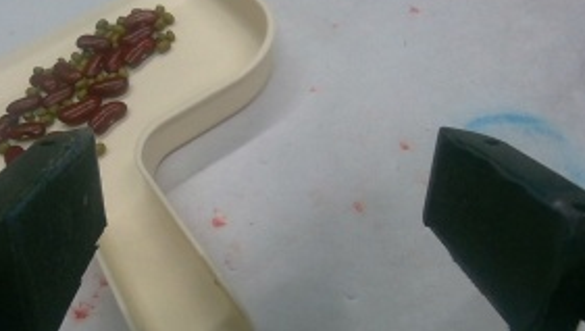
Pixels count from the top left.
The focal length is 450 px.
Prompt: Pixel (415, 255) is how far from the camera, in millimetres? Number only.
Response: 137

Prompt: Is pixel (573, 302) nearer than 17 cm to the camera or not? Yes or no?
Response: yes

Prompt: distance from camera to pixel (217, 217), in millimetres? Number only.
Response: 146

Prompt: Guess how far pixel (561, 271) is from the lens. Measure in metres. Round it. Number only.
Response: 0.07

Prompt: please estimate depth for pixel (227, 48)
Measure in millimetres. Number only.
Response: 191

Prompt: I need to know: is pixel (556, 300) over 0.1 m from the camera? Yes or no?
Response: no

